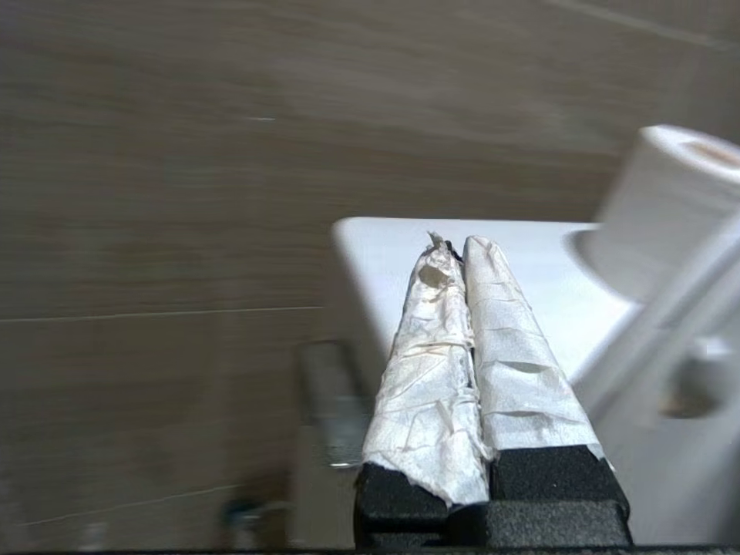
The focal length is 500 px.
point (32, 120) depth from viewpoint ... 13.5 inches
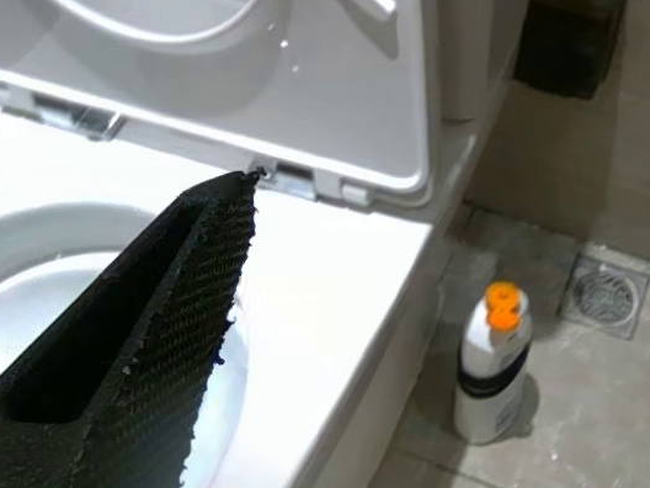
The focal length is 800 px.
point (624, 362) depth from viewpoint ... 36.4 inches
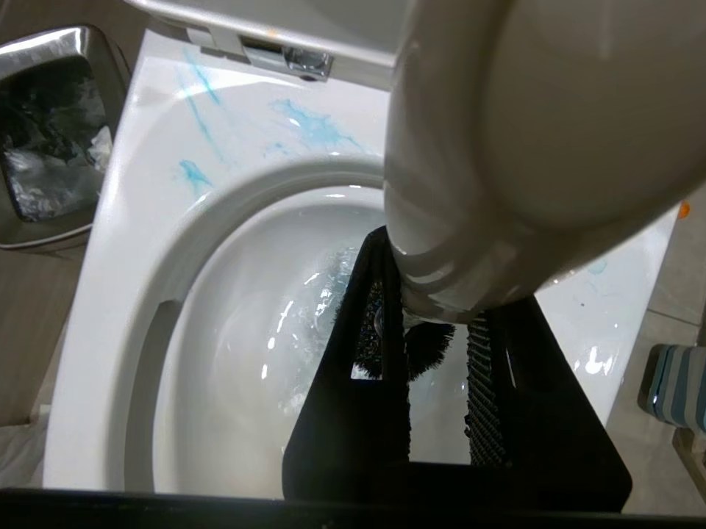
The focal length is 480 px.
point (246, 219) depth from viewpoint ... 15.4 inches
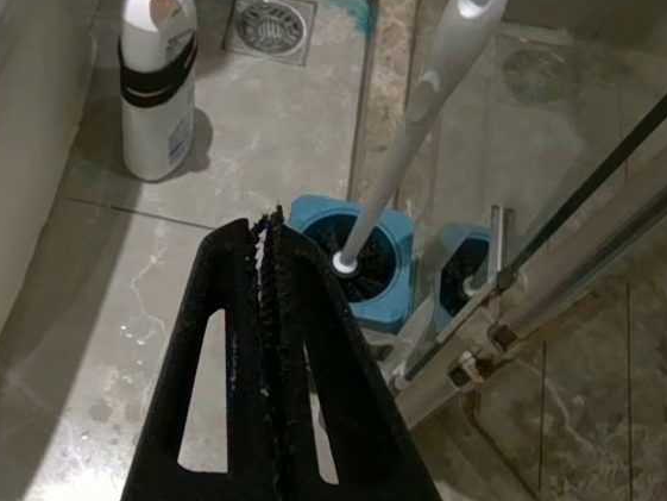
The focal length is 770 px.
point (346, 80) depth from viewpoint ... 36.1 inches
